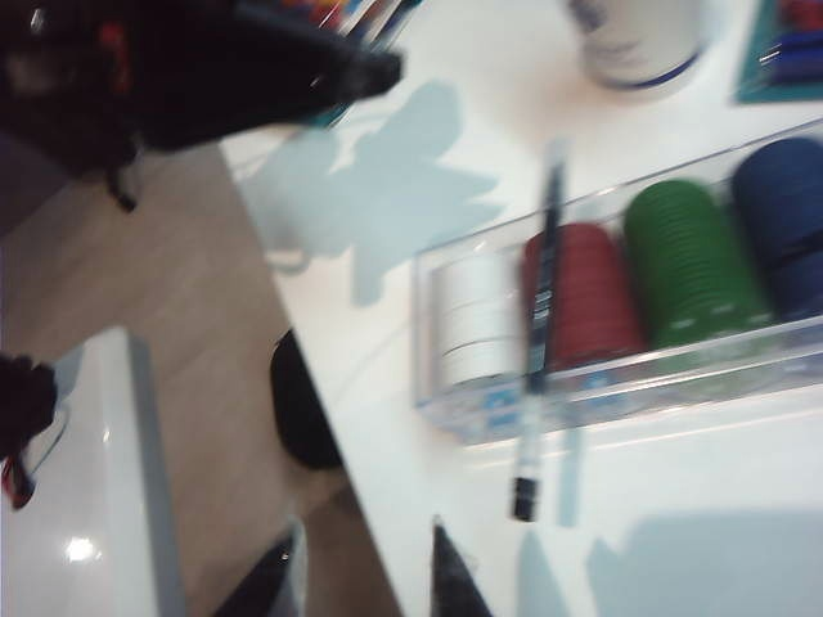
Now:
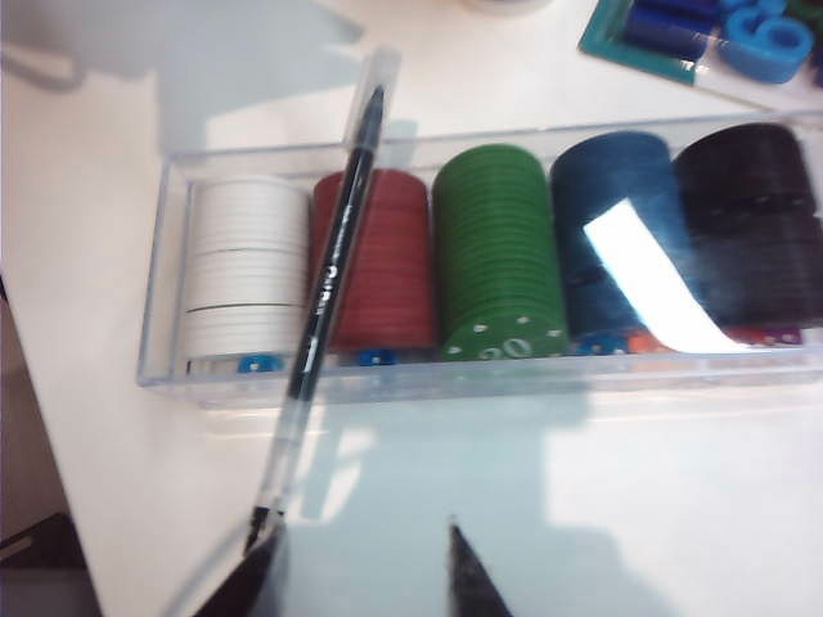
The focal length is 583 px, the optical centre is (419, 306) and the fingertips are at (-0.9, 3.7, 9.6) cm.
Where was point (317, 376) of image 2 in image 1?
[548, 376]
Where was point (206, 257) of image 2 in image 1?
[448, 315]
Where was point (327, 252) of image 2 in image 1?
[536, 283]
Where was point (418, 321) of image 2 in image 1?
[624, 330]
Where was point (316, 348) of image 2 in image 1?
[545, 353]
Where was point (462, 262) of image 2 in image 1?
[657, 272]
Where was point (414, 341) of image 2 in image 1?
[623, 346]
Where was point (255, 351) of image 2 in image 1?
[493, 373]
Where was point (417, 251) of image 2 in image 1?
[612, 277]
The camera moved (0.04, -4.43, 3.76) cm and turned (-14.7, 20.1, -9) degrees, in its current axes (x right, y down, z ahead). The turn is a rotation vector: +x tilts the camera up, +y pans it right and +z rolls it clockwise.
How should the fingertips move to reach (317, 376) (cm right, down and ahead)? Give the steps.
Same point in image 1: (548, 376)
Lens distortion: small
With the camera's turn undone = (548, 376) rotated by (14.7, -20.1, 9) degrees = (340, 228)
Shift in y = 228 − 376 = -148 px
Pixels from centre = 228 − 306 = -78 px
Depth = (focal length × move down − pixels from centre × move ahead) / shift = (583 × (-4.43) − (-78) × 3.76) / (-148) = (-2582.69 − (-293.28)) / (-148) = -2289.41 / (-148) = 15.5 cm
Right of the camera = (x − centre x) × depth / focal length = (317 − 419) × 15.5 / 583 = -2.7 cm
Down from the camera = (y − centre y) × depth / focal length = (376 − 306) × 15.5 / 583 = 1.9 cm
Offset = (right, down, depth) − fingertips = (-2.7, 1.9, 15.5) − (-0.9, 3.7, 9.6) = (-1.8, -1.8, 5.9) cm
Between the fingers? no
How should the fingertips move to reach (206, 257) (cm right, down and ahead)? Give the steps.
Same point in image 1: (448, 315)
Lens distortion: small
With the camera's turn undone = (448, 315) rotated by (14.7, -20.1, 9) degrees = (246, 146)
Shift in y = 146 − 257 = -111 px
Pixels from centre = 146 − 306 = -160 px
Depth = (focal length × move down − pixels from centre × move ahead) / shift = (583 × (-4.43) − (-160) × 3.76) / (-111) = (-2582.69 − (-601.6)) / (-111) = -1981.09 / (-111) = 17.8 cm
Right of the camera = (x − centre x) × depth / focal length = (206 − 419) × 17.8 / 583 = -6.5 cm
Down from the camera = (y − centre y) × depth / focal length = (257 − 306) × 17.8 / 583 = -1.5 cm
Offset = (right, down, depth) − fingertips = (-6.5, -1.5, 17.8) − (-0.9, 3.7, 9.6) = (-5.6, -5.2, 8.2) cm
Between the fingers? no
